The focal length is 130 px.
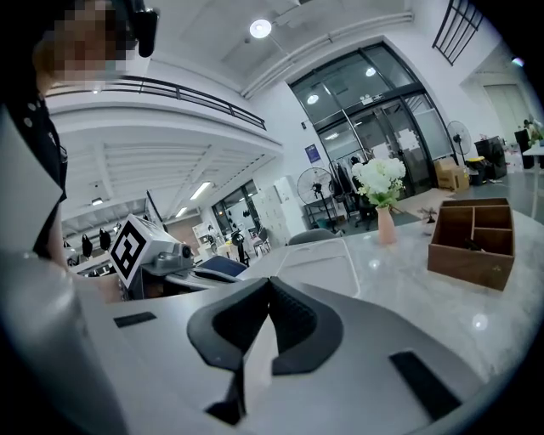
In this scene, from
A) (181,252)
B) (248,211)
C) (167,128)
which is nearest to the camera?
(181,252)

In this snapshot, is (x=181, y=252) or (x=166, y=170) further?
(x=166, y=170)

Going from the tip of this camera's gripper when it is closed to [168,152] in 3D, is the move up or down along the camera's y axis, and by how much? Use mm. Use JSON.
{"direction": "up", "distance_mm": 1205}

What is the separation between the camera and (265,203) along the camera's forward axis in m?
3.861

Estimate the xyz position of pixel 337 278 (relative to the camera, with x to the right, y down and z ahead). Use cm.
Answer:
(13.7, 13.0, 23.3)

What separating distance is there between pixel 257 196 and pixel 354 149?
9.953 ft

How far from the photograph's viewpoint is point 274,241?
157.19 inches

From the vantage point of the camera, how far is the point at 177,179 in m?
2.867

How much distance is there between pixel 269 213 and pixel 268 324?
12.062ft

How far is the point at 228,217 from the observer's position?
16.705ft

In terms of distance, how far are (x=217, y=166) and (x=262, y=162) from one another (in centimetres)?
140.8

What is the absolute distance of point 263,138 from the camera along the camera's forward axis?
282.2 centimetres

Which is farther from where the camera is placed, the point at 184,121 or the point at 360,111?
the point at 360,111

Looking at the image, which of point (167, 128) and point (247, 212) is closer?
point (167, 128)

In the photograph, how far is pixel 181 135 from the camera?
136.9 cm

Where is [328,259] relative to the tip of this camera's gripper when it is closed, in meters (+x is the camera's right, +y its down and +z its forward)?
(0.156, 0.063, 0.206)

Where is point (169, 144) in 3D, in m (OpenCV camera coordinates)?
(-1.726, -1.212, 1.661)

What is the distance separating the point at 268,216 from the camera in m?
3.912

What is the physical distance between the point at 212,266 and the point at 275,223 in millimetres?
3053

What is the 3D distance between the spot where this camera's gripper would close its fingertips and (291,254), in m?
0.355

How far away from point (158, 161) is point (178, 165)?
1.668 feet

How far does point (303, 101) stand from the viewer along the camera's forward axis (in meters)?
3.053

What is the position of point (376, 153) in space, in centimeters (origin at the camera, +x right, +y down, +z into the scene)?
(258.8, -154.8, 248.3)

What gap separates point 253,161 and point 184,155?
7.461 feet

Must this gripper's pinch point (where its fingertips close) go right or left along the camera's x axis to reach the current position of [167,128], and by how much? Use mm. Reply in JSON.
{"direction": "left", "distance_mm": 1264}

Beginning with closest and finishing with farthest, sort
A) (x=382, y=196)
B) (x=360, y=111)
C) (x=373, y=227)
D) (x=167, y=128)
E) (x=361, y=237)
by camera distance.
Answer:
(x=382, y=196)
(x=361, y=237)
(x=167, y=128)
(x=373, y=227)
(x=360, y=111)

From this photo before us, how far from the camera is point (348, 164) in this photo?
2.628 metres
